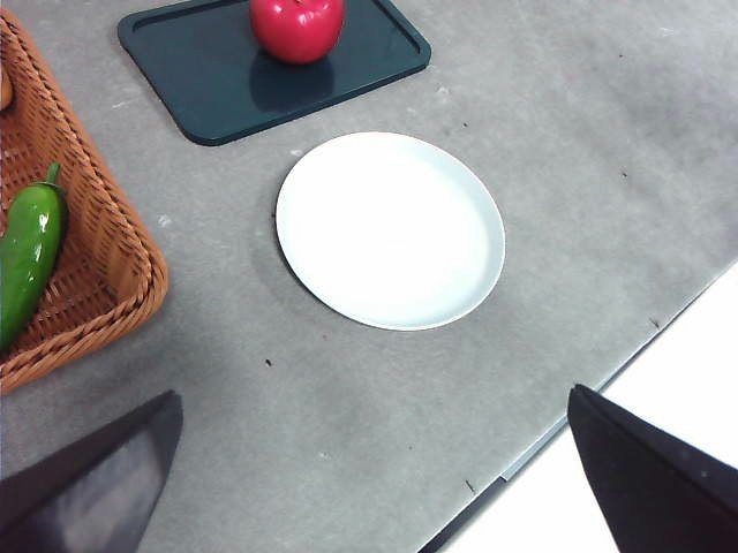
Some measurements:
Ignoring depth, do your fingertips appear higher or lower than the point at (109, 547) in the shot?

Higher

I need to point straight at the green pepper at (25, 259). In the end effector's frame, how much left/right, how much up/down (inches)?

Left by 8.5 inches, down by 1.3 inches

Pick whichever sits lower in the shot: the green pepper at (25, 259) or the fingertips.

The fingertips

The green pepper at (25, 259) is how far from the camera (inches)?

About 12.7 inches

